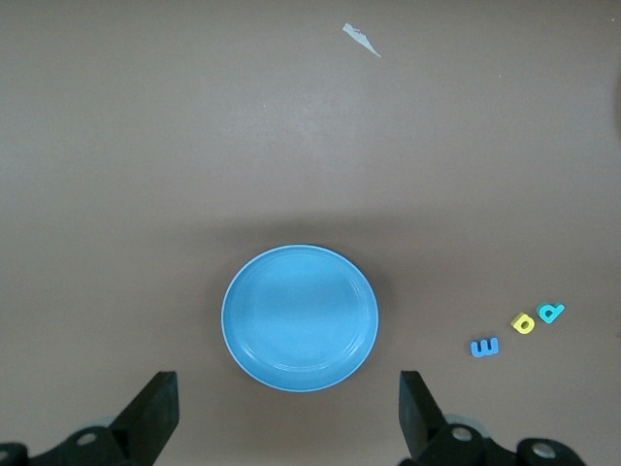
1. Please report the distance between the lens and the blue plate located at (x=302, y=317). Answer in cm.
Somewhere near 49.1 cm.
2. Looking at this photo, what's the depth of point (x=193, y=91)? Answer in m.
Its depth is about 0.445 m.
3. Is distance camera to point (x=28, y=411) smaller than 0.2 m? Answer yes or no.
no
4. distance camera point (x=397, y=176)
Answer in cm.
46.5 cm.
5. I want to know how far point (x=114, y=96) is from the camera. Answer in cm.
That's 44.4 cm.
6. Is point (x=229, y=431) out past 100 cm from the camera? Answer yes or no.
no
